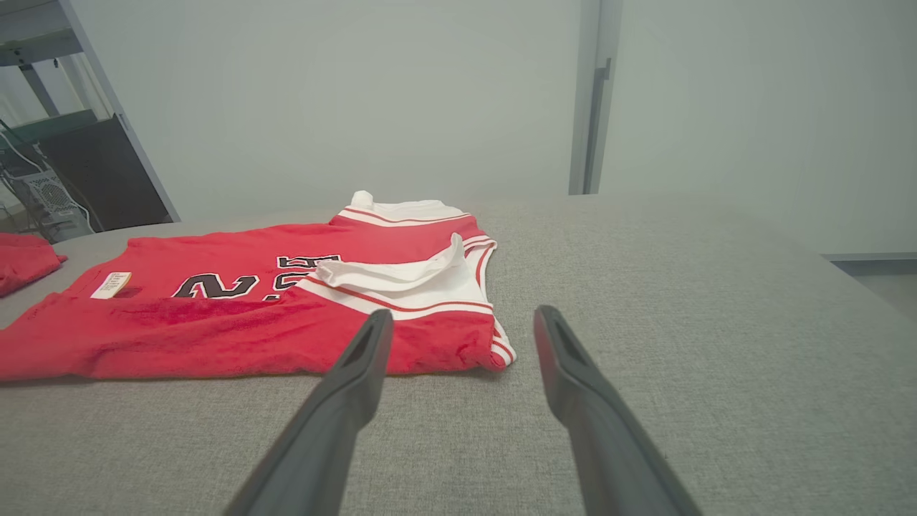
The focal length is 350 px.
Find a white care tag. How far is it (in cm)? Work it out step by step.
Pixel: (116, 280)
Edges: (98, 298), (124, 272)
Size in pixels = sqrt((124 - 98)**2 + (298 - 272)**2) = 37 px
Actual size ~ 3.7 cm
Depth = focal length * actual size / size in pixels = 350 * 3.7 / 37 = 35.0 cm
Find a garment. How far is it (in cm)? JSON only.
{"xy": [249, 302], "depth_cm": 27.8}
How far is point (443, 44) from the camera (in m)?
0.639
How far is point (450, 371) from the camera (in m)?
0.225
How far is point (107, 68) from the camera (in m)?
0.691
